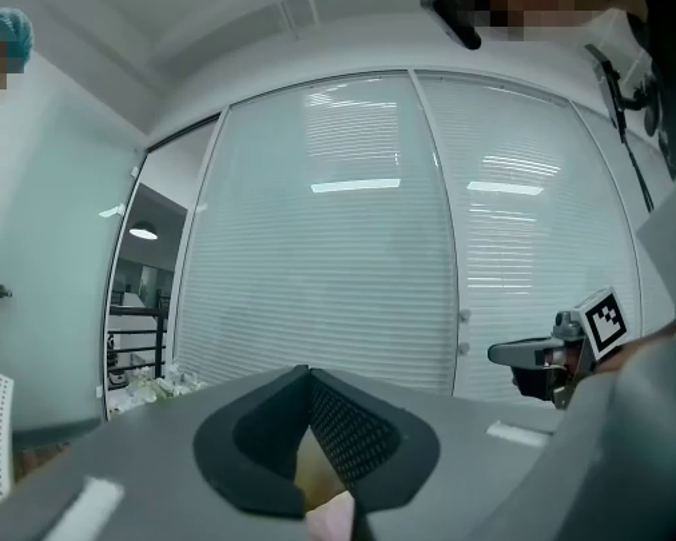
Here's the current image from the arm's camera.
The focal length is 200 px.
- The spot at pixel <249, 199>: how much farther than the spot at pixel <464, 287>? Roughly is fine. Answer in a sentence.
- The spot at pixel <249, 199> sits 21 cm further back.
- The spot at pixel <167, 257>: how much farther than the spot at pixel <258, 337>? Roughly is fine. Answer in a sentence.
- The spot at pixel <167, 257> sits 119 cm further back.
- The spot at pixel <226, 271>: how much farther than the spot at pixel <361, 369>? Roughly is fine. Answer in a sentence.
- The spot at pixel <226, 271> sits 14 cm further back.
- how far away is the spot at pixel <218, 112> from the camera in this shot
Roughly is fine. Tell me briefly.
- Somewhere near 103 cm.
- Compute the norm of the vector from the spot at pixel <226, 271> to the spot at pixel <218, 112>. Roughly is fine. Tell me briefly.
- Just about 120 cm.
